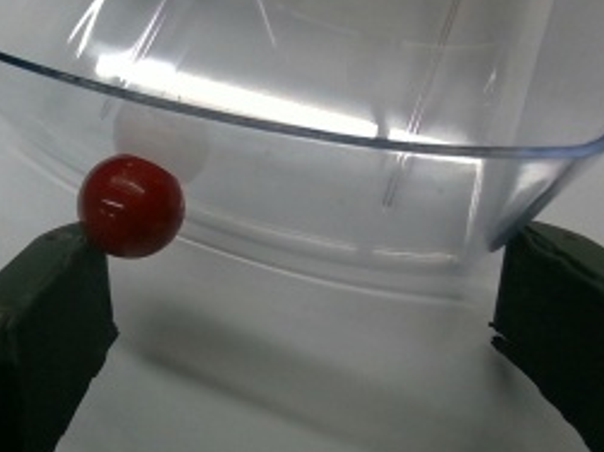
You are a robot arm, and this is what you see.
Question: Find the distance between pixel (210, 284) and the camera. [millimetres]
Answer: 117 millimetres

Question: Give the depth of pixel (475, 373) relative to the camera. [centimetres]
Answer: 10.8 centimetres

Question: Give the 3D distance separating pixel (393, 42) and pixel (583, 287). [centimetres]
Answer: 9.7 centimetres

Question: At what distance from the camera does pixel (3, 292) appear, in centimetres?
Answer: 6.4 centimetres

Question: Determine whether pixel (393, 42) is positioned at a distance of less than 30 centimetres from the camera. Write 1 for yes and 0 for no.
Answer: 1

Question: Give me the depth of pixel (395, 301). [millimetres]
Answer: 115 millimetres

